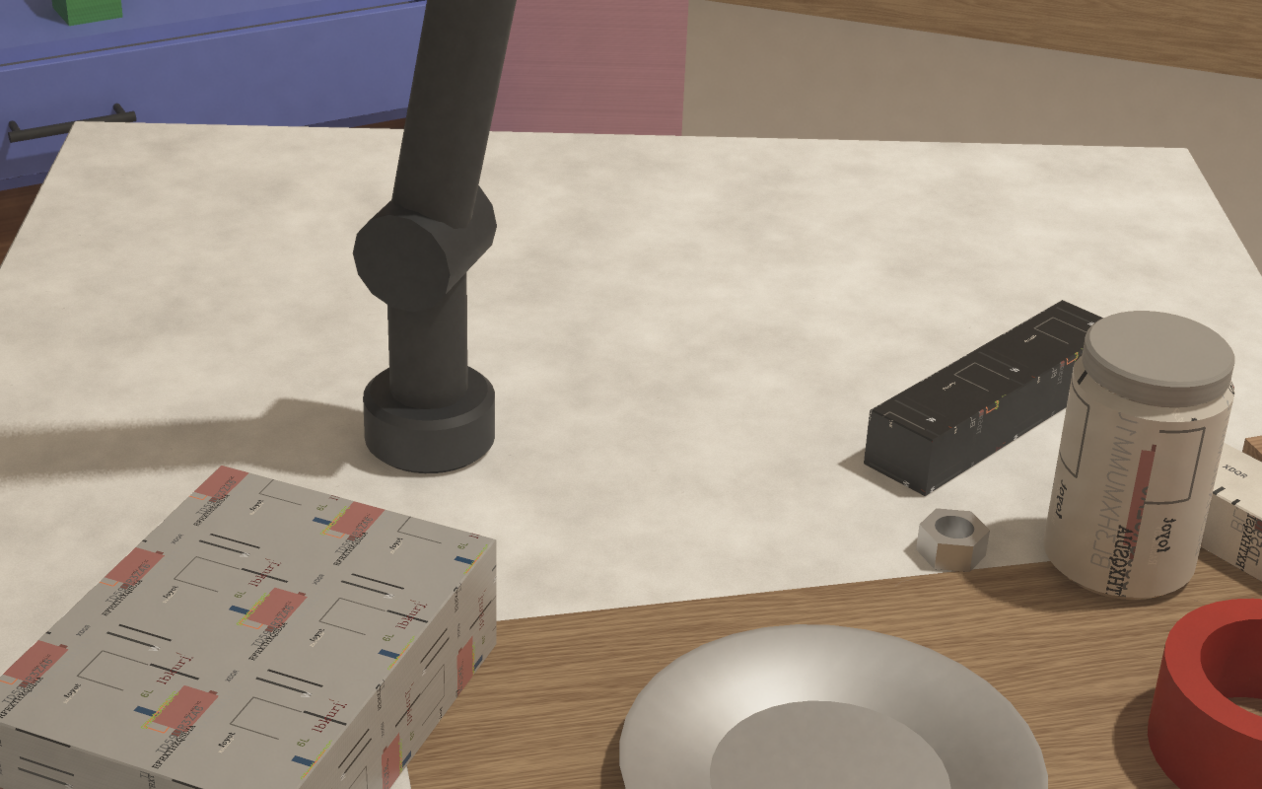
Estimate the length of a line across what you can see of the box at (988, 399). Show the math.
Physical span ≈ 5.6 cm
Edge pixels: (962, 357), (1014, 440)
Span in the image = √((1014 - 962)² + (440 - 357)²) = 98 px
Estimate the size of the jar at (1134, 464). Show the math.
Physical span ≈ 14.7 cm
Edge pixels: (1106, 595), (1168, 314)
Span in the image = √((1168 - 1106)² + (595 - 314)²) = 288 px
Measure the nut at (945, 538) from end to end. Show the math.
Physical span ≈ 3.6 cm
Edge pixels: (918, 536), (987, 543)
Span in the image = √((987 - 918)² + (543 - 536)²) = 69 px
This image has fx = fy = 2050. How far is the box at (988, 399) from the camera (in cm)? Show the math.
Depth = focal length × physical span / span in the image = 2050 × 5.6 / 98 = 117.1 cm
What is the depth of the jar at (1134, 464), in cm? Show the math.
Depth = focal length × physical span / span in the image = 2050 × 14.7 / 288 = 104.6 cm
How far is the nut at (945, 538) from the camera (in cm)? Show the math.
Depth = focal length × physical span / span in the image = 2050 × 3.6 / 69 = 107.0 cm
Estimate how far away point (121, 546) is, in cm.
106.8
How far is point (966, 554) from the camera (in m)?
1.068
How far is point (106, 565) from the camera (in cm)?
105.4
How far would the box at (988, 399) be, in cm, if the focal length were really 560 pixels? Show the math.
Depth = focal length × physical span / span in the image = 560 × 5.6 / 98 = 32.0 cm
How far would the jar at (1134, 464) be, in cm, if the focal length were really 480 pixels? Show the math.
Depth = focal length × physical span / span in the image = 480 × 14.7 / 288 = 24.5 cm
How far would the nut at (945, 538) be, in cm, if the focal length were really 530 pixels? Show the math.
Depth = focal length × physical span / span in the image = 530 × 3.6 / 69 = 27.7 cm
